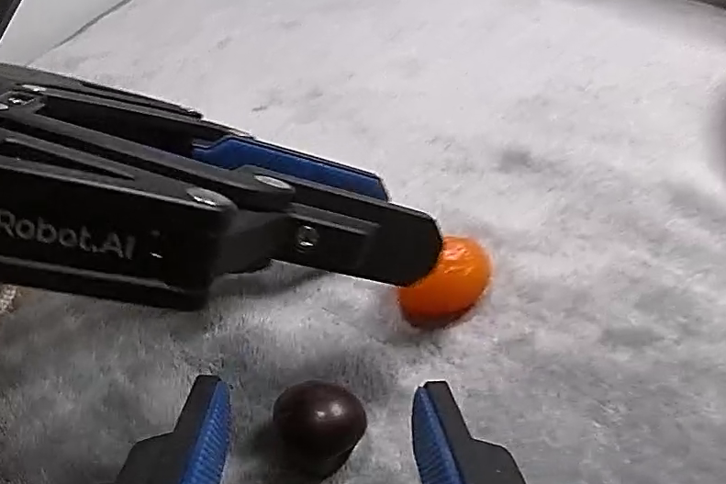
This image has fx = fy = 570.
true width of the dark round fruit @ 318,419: 0.9 inches
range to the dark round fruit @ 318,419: 5.2 inches
